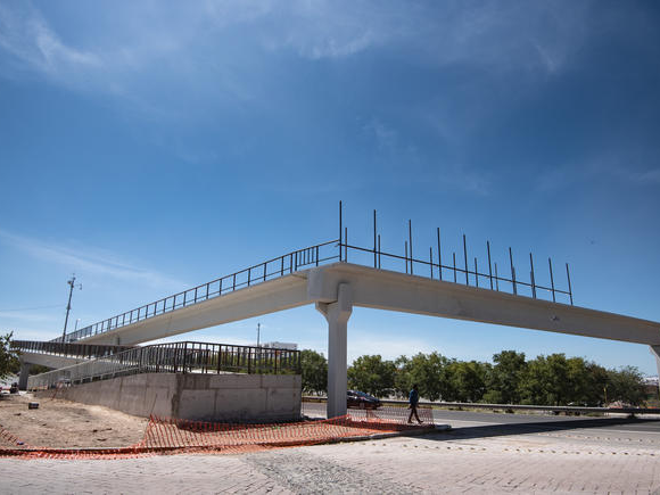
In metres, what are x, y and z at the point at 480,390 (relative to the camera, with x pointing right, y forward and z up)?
(20.90, 61.55, -19.93)

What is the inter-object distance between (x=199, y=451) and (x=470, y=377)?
56.1m

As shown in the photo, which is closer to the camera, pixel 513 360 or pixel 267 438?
pixel 267 438

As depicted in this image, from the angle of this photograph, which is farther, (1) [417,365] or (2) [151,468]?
(1) [417,365]

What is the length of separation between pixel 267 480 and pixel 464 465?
443cm

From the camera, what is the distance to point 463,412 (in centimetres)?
3358

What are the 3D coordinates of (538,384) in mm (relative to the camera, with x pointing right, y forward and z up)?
(26745, 56672, -17555)

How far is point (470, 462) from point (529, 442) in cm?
609

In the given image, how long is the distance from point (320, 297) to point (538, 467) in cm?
994

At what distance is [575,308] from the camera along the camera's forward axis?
27899 mm

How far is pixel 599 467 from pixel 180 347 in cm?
1386

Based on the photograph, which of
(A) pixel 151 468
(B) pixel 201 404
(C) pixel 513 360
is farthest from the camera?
(C) pixel 513 360

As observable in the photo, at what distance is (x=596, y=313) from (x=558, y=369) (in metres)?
32.1

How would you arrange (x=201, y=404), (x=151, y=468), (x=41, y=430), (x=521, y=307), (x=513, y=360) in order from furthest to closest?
(x=513, y=360) > (x=521, y=307) > (x=201, y=404) > (x=41, y=430) > (x=151, y=468)

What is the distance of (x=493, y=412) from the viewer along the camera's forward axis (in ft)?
114

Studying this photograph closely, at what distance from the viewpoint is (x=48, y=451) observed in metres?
10.7

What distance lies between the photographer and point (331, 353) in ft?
59.2

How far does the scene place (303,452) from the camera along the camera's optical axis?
11.3m

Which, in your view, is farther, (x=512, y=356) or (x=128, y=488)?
(x=512, y=356)

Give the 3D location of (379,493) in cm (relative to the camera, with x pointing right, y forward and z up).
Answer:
(79, 708, -390)

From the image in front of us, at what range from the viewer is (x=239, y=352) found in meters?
18.4

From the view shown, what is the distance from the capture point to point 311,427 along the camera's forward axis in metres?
16.2

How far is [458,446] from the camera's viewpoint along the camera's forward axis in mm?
13018
